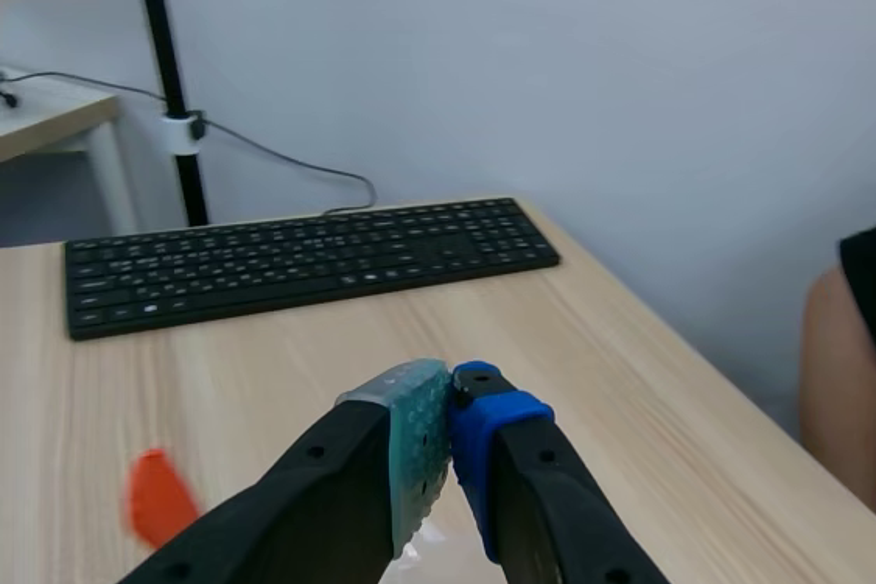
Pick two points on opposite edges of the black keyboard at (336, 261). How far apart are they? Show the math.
Physical span ≈ 40.7 cm
Edge pixels: (67, 291), (545, 238)
Apparent span = √((545 - 67)² + (291 - 238)²) = 481 px
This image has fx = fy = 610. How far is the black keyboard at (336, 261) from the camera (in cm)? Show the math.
Distance = focal length · physical span / apparent span = 610 · 40.7 / 481 = 51.6 cm
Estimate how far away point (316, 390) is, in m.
0.43
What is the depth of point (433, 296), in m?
0.53
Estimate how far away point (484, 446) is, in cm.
10.2
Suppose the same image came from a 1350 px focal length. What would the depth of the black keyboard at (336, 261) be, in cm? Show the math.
Distance = focal length · physical span / apparent span = 1350 · 40.7 / 481 = 114.2 cm
